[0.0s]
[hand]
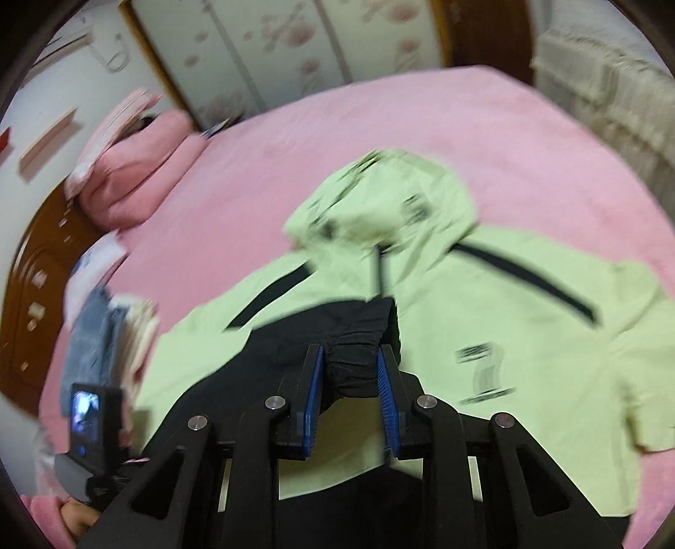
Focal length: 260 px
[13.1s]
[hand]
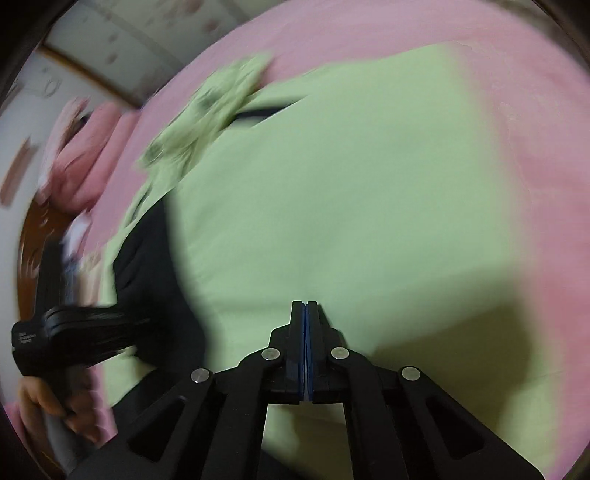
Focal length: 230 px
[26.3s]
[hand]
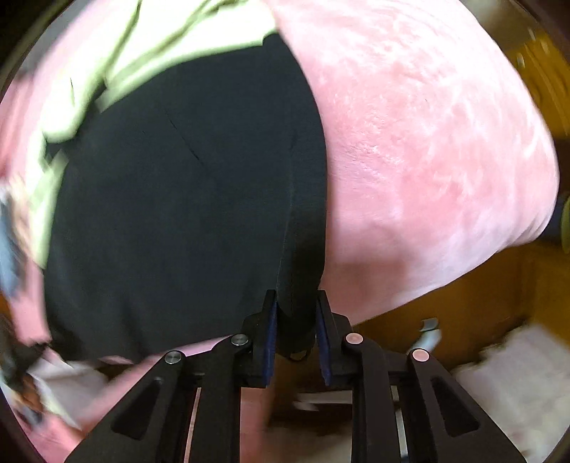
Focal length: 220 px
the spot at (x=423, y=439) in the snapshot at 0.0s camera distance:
7 cm
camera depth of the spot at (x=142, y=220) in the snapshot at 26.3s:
18 cm
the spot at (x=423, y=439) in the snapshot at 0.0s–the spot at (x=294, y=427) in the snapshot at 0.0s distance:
4 cm
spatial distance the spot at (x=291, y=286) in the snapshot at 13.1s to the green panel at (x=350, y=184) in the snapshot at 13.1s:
7 cm
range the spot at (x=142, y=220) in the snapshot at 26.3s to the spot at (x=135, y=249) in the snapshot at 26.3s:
3 cm
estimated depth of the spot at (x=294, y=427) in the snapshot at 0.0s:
7 cm
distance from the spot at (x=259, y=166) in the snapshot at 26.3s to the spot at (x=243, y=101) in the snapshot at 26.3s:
7 cm
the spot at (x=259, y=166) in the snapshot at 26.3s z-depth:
17 cm
